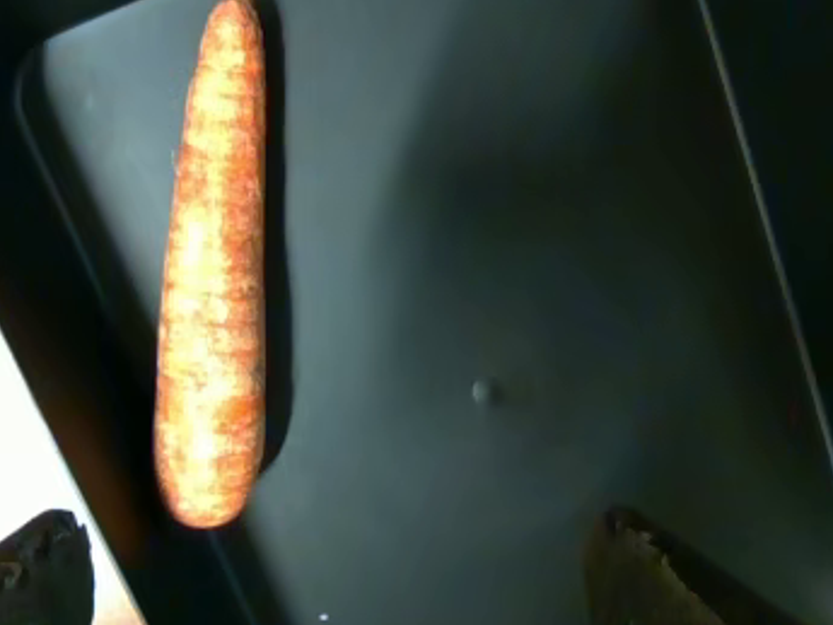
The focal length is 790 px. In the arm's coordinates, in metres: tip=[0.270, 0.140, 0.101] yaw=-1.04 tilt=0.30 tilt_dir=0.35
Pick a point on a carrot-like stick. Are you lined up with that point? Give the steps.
Carrot-like stick: at (208, 430)
Where the gripper would land: (301, 331)
Gap right in the image ≈ -0.022 m
Gap up in the image ≈ -0.017 m
Image right, in the arm's axes = (cos(yaw), sin(yaw)) = (cos(-1.04), sin(-1.04)) = (0.506, -0.862)
Image up, in the arm's axes = (-sin(yaw), cos(yaw)) = (0.862, 0.506)
Move = gap right × image right + gap up × image up = -0.022 × (0.506, -0.862) + (-0.017) × (0.862, 0.506) = (-0.026, 0.010) m
New position = tip + move = (0.270, 0.140) + (-0.026, 0.010) = (0.244, 0.150) m
Distance to move = √((-0.026)² + 0.010²) = 0.028 m
Lined up (within 0.02 m)? 0.028 ≥ 0.02, so no
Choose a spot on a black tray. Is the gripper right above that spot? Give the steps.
Black tray: at (520, 232)
Where the gripper would land: (301, 331)
Gap right in the image ≈ 0.057 m
Gap up in the image ≈ 0.027 m
Image right, in the arm's axes = (cos(yaw), sin(yaw)) = (cos(-1.04), sin(-1.04)) = (0.506, -0.862)
Image up, in the arm's axes = (-sin(yaw), cos(yaw)) = (0.862, 0.506)
Move = gap right × image right + gap up × image up = 0.057 × (0.506, -0.862) + 0.027 × (0.862, 0.506) = (0.052, -0.035) m
New position = tip + move = (0.270, 0.140) + (0.052, -0.035) = (0.322, 0.105) m
Distance to move = √(0.052² + (-0.035)²) = 0.063 m
Lined up (within 0.02 m)? 0.063 ≥ 0.02, so no
